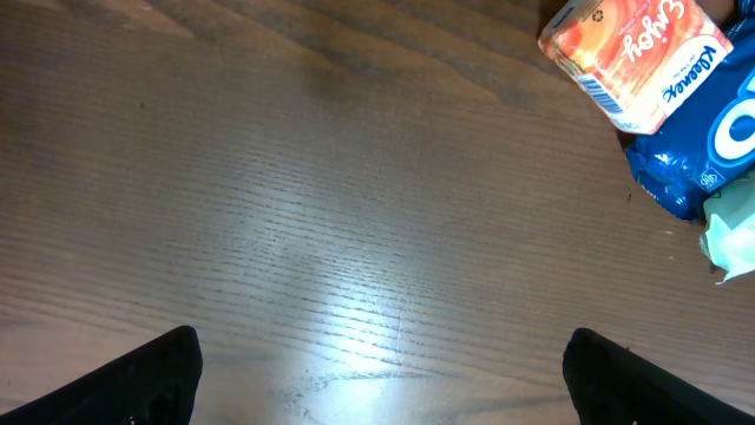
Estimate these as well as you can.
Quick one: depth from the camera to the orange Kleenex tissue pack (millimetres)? I'd estimate 172 millimeters.
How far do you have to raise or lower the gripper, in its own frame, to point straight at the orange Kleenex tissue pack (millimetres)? Roughly 63 millimeters up.
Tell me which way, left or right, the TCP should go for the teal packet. Going by the photo, right.
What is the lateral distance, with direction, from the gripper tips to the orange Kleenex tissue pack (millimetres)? From here, 118 millimeters right.
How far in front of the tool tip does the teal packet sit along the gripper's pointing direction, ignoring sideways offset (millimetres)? The teal packet: 101 millimeters.
